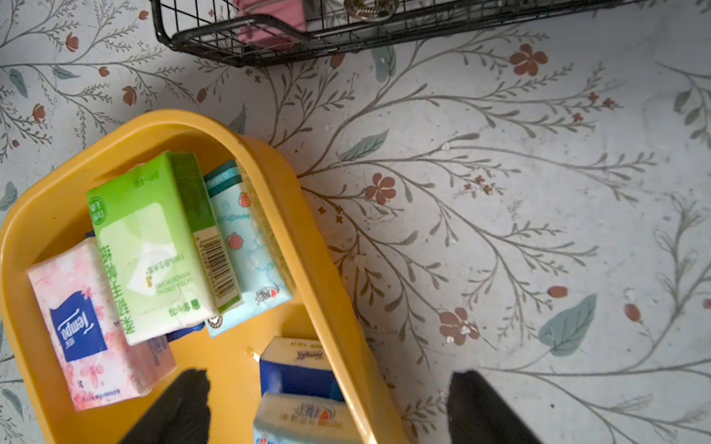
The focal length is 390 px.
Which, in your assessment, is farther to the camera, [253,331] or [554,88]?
[253,331]

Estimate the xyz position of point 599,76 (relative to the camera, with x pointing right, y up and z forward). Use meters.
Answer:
(0.113, 0.064, 0.182)

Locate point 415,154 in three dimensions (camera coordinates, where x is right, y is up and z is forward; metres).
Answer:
(0.031, 0.034, 0.208)

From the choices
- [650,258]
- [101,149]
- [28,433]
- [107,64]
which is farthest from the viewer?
[28,433]

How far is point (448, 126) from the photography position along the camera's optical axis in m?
0.20

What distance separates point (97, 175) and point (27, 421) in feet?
0.79

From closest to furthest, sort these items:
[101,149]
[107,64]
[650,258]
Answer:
[101,149] < [650,258] < [107,64]

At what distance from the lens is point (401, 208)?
0.21m

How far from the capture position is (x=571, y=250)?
0.20m

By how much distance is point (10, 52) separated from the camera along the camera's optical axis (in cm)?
25.8

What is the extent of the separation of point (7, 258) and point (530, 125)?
0.900 feet

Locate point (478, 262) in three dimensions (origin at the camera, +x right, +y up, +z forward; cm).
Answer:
(6.3, -1.8, 21.1)

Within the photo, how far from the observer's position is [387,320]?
0.23 metres

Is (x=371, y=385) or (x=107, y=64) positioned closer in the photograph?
(x=371, y=385)

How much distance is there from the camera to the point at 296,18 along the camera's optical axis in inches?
7.24

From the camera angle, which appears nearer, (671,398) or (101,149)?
(101,149)

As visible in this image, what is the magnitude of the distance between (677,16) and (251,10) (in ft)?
0.63

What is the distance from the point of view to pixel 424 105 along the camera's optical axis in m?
0.20

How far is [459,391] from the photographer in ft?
0.32

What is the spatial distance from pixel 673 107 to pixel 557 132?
0.05 metres

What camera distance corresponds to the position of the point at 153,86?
236 mm

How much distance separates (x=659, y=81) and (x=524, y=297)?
111 millimetres

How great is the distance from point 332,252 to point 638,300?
14.9cm
